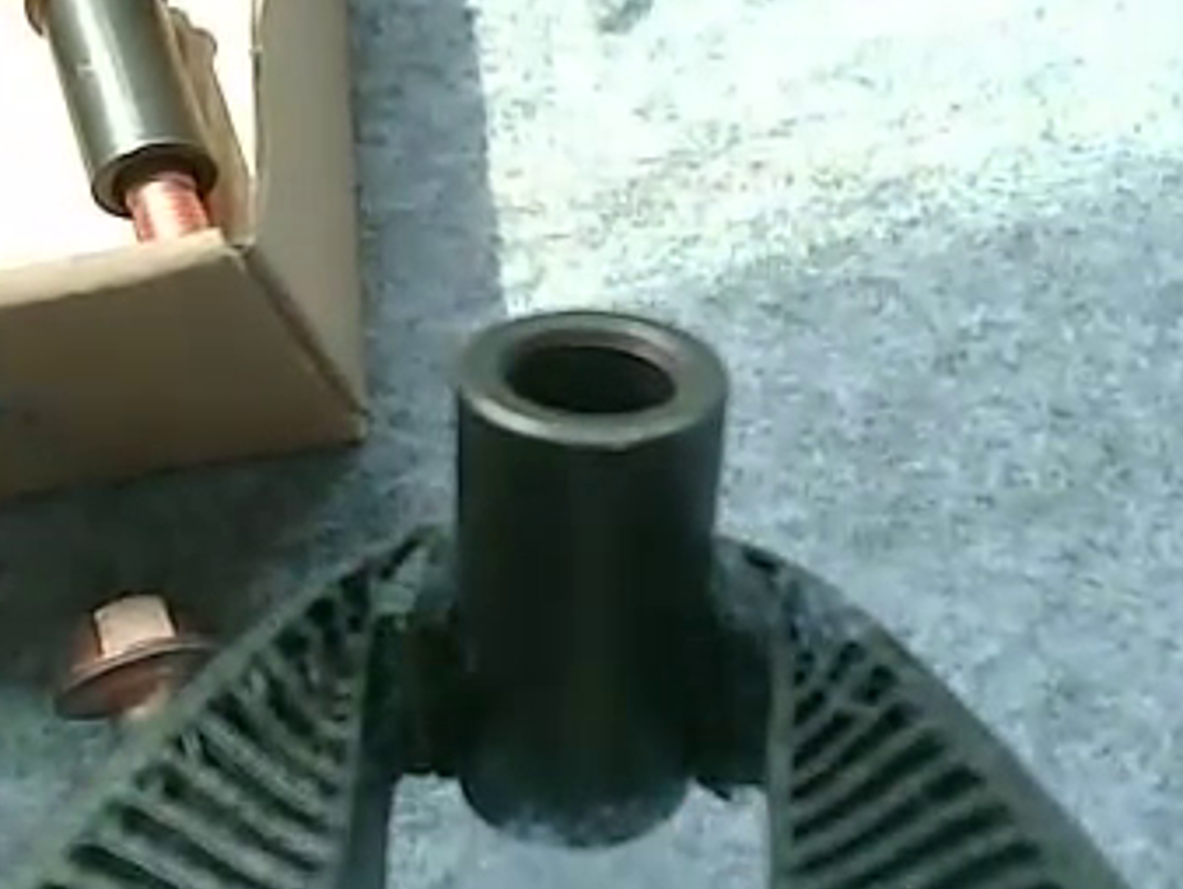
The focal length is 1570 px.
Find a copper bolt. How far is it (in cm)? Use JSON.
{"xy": [131, 656], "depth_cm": 19.1}
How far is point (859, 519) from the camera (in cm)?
20.3
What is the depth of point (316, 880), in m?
0.09
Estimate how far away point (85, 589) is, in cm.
21.1
